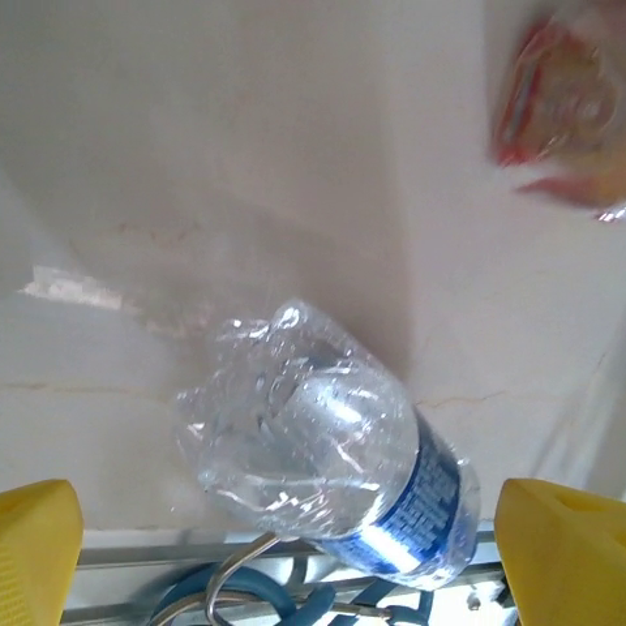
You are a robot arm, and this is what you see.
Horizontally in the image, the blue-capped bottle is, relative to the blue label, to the left.
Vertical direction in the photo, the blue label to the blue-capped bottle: up.
